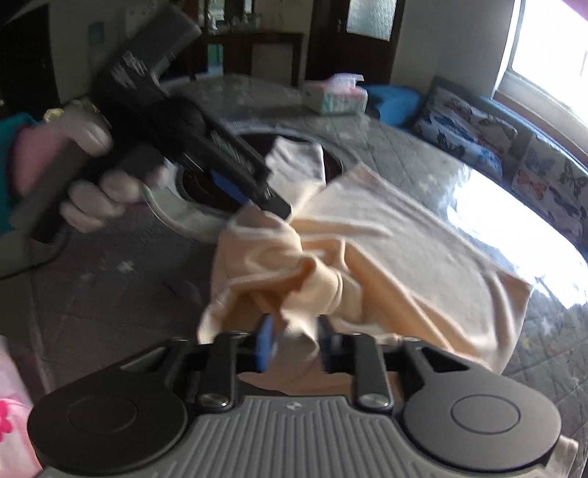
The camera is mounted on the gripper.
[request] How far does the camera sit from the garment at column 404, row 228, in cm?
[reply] 30.0
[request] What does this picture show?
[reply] It shows a beige cloth on a dark tabletop indoors, with black gripping devices reaching towards it from two sides.
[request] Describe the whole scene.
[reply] A beige cloth lies partly bunched up on a dark, shiny surface, with black gripper jaws in the foreground. At the left, a gloved hand holds another black device over the cloth. Patterned cushions sit by a bright window on the right, and a doorway and furniture are blurred in the background.
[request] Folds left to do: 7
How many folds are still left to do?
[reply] 7 folds
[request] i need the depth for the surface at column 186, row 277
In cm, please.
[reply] 23.4
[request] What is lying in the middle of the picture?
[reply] It is a crumpled piece of beige fabric.
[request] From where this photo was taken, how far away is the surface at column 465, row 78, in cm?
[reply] 128.3
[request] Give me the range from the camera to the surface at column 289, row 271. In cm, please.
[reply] 18.2
